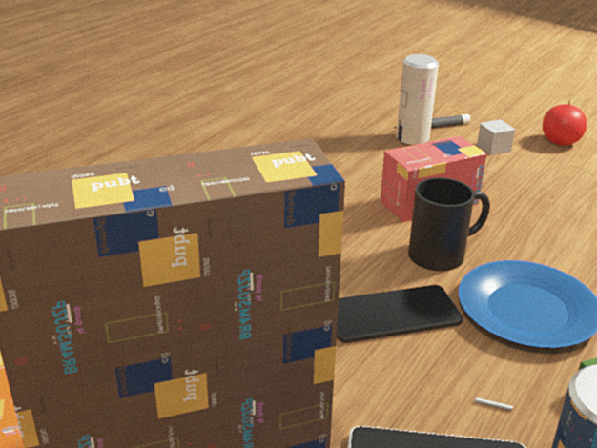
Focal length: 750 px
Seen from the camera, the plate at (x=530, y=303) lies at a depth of 0.836 m.
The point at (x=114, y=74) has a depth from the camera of 1.415 m.
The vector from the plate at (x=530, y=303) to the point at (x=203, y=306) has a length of 0.506 m.
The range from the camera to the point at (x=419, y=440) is 0.660 m.
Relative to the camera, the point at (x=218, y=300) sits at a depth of 0.444 m.
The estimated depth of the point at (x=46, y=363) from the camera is 0.429 m.
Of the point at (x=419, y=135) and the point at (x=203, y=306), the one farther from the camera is the point at (x=419, y=135).
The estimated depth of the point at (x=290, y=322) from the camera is 0.470 m.
